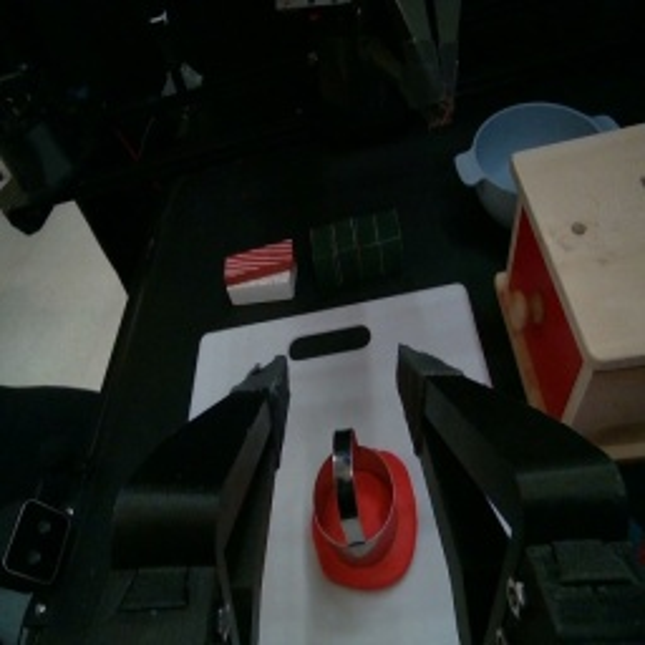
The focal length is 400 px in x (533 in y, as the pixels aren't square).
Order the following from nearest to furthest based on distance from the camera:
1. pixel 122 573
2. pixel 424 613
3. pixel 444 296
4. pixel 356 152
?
pixel 122 573 → pixel 424 613 → pixel 444 296 → pixel 356 152

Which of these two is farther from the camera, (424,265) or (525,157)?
(424,265)

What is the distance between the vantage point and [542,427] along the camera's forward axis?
0.08m

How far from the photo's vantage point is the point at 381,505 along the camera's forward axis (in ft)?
0.94

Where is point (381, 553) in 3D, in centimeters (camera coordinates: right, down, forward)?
(4.2, 11.7, 26.6)

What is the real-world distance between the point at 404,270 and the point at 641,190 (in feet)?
0.66

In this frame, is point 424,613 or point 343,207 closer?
point 424,613

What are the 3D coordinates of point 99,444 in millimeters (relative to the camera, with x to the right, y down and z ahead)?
(-220, 91, 390)

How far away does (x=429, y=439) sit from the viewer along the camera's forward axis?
0.394 feet

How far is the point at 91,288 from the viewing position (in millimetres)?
1792

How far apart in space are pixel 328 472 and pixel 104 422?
9.92 inches

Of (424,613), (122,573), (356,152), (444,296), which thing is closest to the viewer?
(122,573)

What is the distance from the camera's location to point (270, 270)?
1.374 ft

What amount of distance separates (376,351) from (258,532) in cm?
27.4

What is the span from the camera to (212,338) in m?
0.43

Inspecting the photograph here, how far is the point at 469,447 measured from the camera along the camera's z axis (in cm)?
8.9

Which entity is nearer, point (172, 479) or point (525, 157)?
point (172, 479)

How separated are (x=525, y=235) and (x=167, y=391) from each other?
0.34 metres

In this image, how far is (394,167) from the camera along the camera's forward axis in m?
0.50

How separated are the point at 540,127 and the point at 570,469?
0.42 meters

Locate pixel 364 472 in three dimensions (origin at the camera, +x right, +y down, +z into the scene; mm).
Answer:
(34, 86, 303)

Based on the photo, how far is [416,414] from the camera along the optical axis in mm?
125

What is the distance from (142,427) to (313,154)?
13.67 inches
